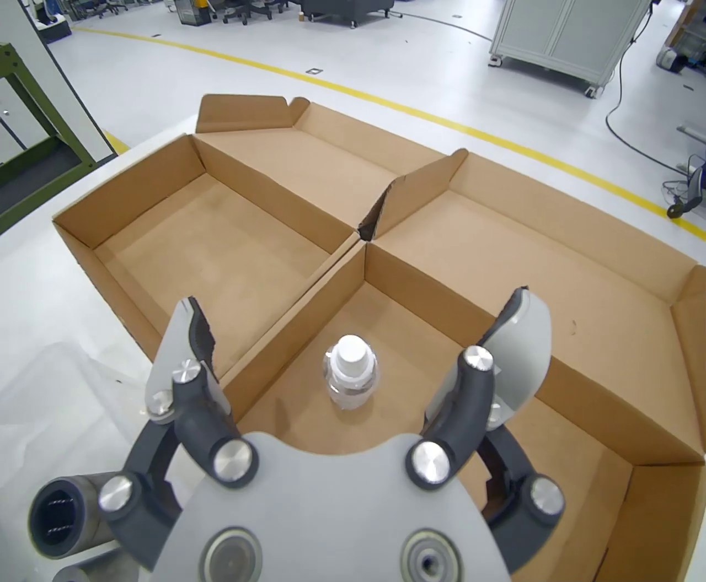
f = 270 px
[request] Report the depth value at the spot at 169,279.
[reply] The spot at 169,279 sits about 32.7 centimeters away.
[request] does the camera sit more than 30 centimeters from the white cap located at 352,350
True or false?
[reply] False.
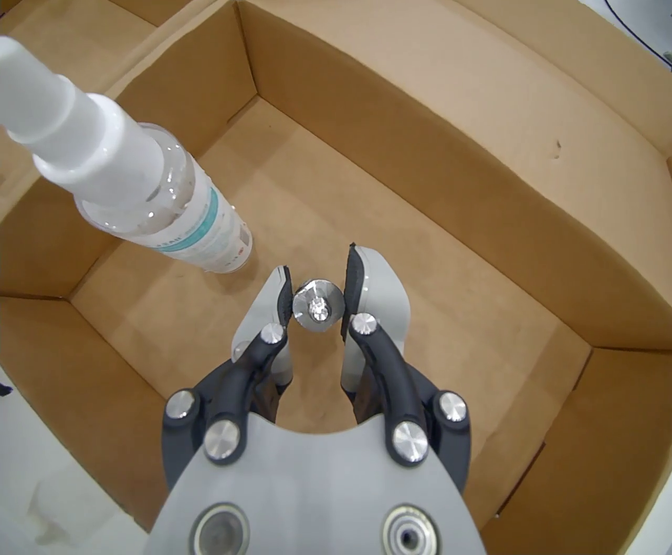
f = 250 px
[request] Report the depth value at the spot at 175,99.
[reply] The spot at 175,99 sits about 14.3 centimeters away.
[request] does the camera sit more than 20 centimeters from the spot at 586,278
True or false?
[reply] False.
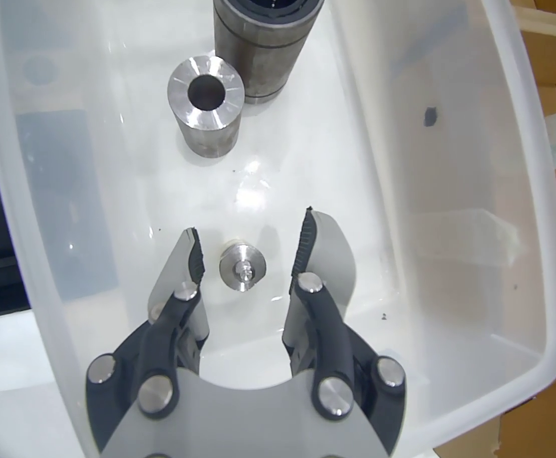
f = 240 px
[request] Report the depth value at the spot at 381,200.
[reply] The spot at 381,200 sits about 19.3 centimeters away.
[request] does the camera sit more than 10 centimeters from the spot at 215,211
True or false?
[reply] True.
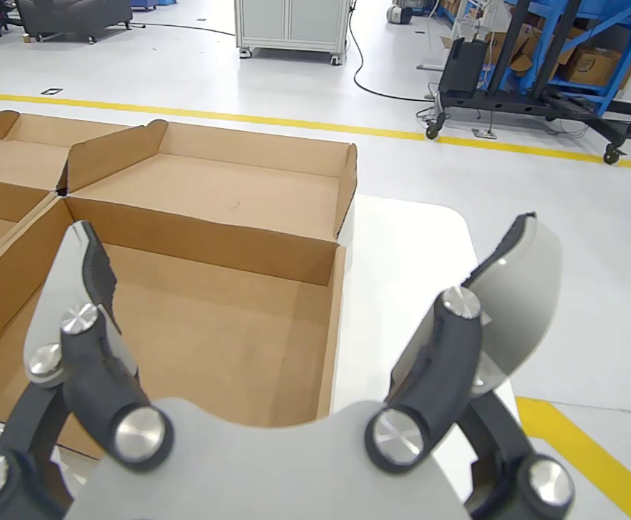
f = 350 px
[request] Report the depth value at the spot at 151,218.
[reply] The spot at 151,218 sits about 36.2 centimeters away.
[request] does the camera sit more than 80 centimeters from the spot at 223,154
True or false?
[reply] False.
